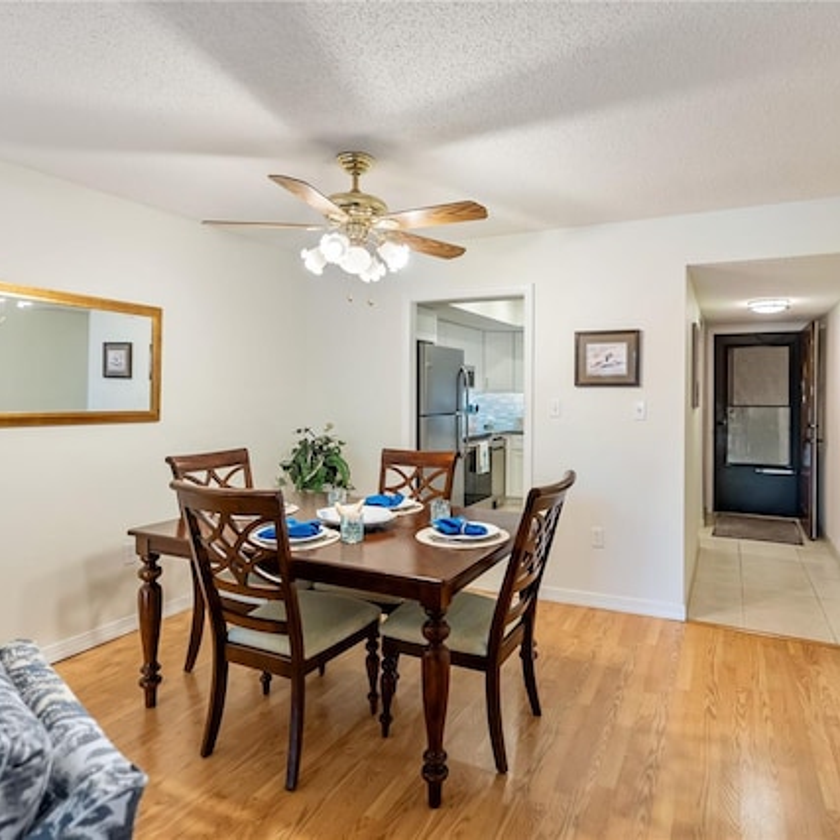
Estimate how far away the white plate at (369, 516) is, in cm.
238.5
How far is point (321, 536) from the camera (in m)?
2.065
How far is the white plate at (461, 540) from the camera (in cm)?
213.1
